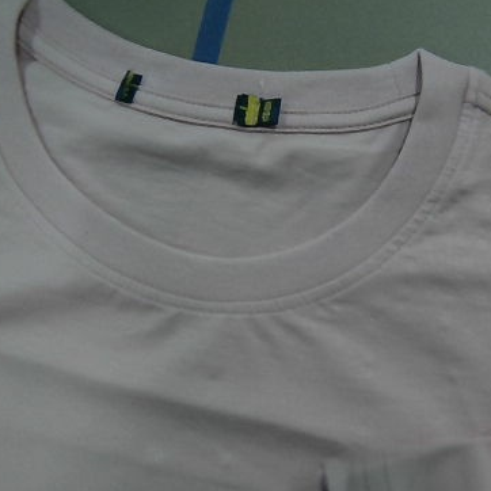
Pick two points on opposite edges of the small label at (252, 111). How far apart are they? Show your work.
Physical size ≈ 1.7 cm
Edges: (235, 109), (278, 114)
Size in the image = sqrt((278 - 235)^2 + (114 - 109)^2) = 43 px
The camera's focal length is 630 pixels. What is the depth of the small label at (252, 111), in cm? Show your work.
Distance = focal length * physical size / size in the image = 630 * 1.7 / 43 = 24.9 cm
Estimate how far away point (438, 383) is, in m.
0.216
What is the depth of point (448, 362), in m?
0.217
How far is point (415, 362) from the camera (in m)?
0.218
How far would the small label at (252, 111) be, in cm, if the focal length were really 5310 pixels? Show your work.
Distance = focal length * physical size / size in the image = 5310 * 1.7 / 43 = 209.9 cm
